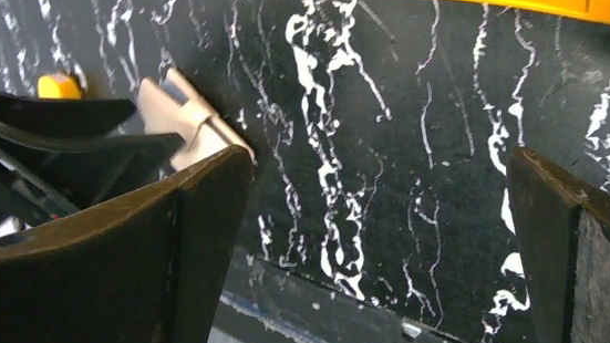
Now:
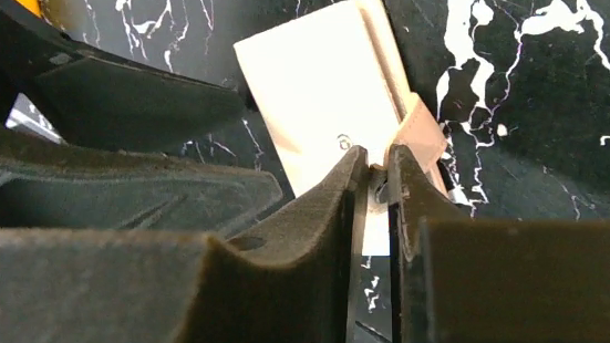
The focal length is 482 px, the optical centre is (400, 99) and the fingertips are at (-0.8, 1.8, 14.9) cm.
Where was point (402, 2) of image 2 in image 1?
[275, 62]
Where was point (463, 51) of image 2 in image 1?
[309, 83]
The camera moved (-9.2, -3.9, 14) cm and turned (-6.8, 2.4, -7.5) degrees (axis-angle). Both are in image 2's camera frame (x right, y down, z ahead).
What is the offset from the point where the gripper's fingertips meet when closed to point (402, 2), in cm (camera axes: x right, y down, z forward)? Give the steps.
In image 1: (275, 62)
Lens distortion: small
Without the rotation = (275, 62) rotated by (6.8, -2.4, 7.5) degrees = (261, -15)
Shift in x = 261 − 402 = -141 px
Pixels from centre = 261 − 400 = -139 px
Depth = (focal length × move right − pixels from centre × move ahead) / shift = (482 × (-9.2) − (-139) × 14) / (-141) = (-4434.4 − (-1946)) / (-141) = -2488.4 / (-141) = 17.6 cm
Right of the camera = (x − centre x) × depth / focal length = (402 − 400) × 17.6 / 482 = 0.1 cm
Down from the camera = (y − centre y) × depth / focal length = (2 − 99) × 17.6 / 482 = -3.5 cm
From the fingertips = (right, down, depth) − fingertips = (0.1, -3.5, 17.6) − (-0.8, 1.8, 14.9) = (0.9, -5.3, 2.7) cm
Between the fingers? no
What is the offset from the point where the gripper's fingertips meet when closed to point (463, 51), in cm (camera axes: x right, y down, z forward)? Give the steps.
In image 1: (309, 83)
Lens distortion: small
Without the rotation = (309, 83) rotated by (6.8, -2.4, 7.5) degrees = (293, 12)
Shift in x = 293 − 463 = -170 px
Pixels from centre = 293 − 400 = -107 px
Depth = (focal length × move right − pixels from centre × move ahead) / shift = (482 × (-9.2) − (-107) × 14) / (-170) = (-4434.4 − (-1498)) / (-170) = -2936.4 / (-170) = 17.3 cm
Right of the camera = (x − centre x) × depth / focal length = (463 − 400) × 17.3 / 482 = 2.3 cm
Down from the camera = (y − centre y) × depth / focal length = (51 − 99) × 17.3 / 482 = -1.7 cm
From the fingertips = (right, down, depth) − fingertips = (2.3, -1.7, 17.3) − (-0.8, 1.8, 14.9) = (3.1, -3.5, 2.4) cm
Between the fingers? no
